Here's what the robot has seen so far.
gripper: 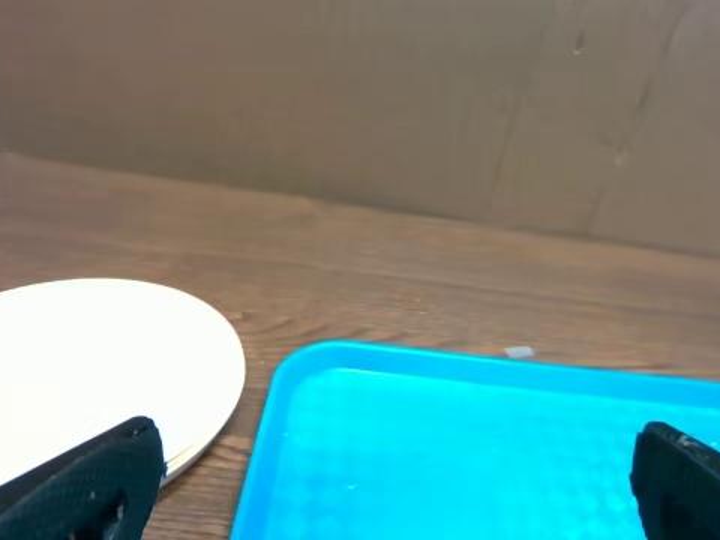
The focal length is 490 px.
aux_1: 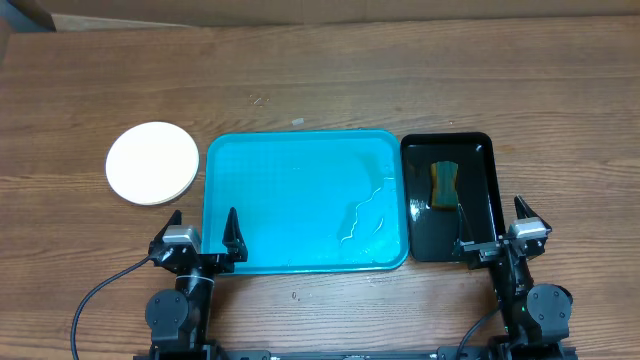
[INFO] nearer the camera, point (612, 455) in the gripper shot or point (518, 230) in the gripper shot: point (612, 455) in the gripper shot
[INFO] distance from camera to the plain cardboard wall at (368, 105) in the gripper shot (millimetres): 558
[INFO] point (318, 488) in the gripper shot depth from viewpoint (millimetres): 267
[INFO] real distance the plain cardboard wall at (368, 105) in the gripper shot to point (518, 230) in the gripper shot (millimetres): 238
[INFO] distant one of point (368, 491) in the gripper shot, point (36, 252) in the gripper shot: point (36, 252) in the gripper shot
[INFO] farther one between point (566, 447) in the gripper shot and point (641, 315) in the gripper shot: point (641, 315) in the gripper shot
